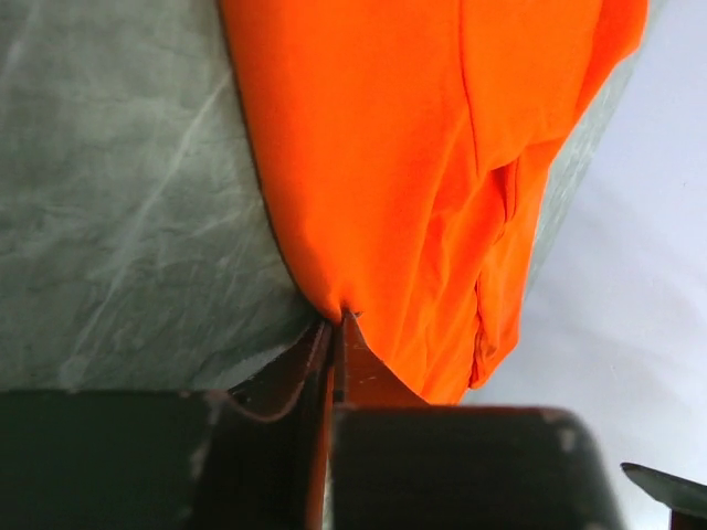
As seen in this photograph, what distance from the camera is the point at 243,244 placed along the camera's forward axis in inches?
4.05

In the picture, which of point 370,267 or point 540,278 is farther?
point 540,278

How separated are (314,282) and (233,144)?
49mm

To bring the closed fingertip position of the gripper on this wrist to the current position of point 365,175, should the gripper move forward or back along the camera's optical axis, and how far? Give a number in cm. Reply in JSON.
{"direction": "back", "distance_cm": 2.8}

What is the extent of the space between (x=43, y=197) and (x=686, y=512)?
38.8 centimetres

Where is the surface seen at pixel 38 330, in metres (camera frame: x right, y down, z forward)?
(-0.053, 0.011, 0.072)

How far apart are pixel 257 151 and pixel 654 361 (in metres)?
0.617

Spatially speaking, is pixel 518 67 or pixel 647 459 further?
pixel 647 459

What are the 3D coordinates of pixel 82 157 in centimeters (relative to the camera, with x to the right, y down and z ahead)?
(-4.2, -1.7, 6.6)

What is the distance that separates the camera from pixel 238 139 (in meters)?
0.088

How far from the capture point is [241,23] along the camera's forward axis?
0.076 m

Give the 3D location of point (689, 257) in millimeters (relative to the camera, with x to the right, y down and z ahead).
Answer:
(403, -12, 509)

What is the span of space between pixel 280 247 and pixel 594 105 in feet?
1.276

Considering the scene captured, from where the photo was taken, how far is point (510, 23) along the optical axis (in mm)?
148

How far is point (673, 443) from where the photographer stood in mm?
538

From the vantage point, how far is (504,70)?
0.155 m

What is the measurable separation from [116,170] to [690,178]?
62.0 centimetres

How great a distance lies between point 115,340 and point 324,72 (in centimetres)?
7.1

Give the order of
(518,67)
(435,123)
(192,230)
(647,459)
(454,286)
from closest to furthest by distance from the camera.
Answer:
(192,230), (435,123), (518,67), (454,286), (647,459)

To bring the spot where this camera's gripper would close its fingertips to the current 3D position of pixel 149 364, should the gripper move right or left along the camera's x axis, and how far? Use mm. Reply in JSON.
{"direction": "left", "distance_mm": 39}

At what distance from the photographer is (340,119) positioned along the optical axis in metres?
0.104

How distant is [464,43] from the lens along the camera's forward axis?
0.131m

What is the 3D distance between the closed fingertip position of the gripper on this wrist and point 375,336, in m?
0.023

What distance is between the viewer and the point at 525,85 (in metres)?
0.173

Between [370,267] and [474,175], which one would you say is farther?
[474,175]

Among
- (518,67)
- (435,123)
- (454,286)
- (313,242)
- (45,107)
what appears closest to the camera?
(45,107)

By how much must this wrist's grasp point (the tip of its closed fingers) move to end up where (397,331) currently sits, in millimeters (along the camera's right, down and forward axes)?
(24, 8, 25)
